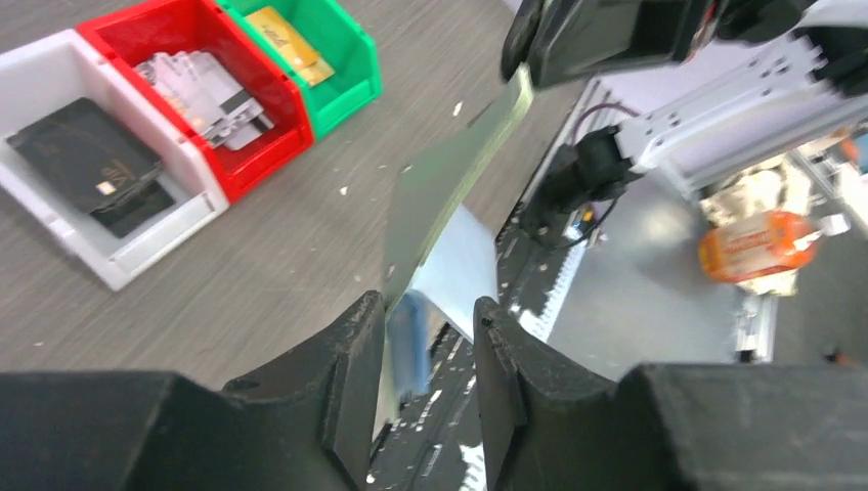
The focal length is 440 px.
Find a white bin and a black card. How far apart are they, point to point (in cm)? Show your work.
White bin: pixel (55, 71), depth ≈ 36.5 cm
Black card: pixel (85, 153), depth ≈ 38.1 cm
Gap in the image plane ≈ 6.7 cm
Depth gap = 38.1 - 36.5 = 1.6 cm
Distance = √(gap in the image plane² + depth gap²) = √(6.7² + 1.6²) = 6.9 cm
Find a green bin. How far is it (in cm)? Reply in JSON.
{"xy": [336, 36], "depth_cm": 52.2}
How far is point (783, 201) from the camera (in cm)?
84.8
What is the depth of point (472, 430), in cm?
50.2
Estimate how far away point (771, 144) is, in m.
0.767
